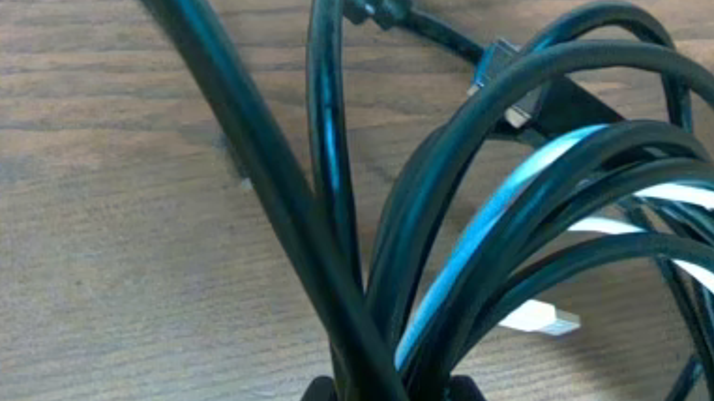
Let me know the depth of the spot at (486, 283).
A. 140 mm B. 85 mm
B
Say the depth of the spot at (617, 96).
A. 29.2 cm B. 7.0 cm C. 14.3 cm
A
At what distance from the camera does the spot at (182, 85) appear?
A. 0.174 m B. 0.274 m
B
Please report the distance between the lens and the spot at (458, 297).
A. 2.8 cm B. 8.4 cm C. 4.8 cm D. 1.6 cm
B
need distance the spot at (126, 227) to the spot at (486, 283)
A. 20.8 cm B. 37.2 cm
A
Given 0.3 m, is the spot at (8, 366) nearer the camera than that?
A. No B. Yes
B
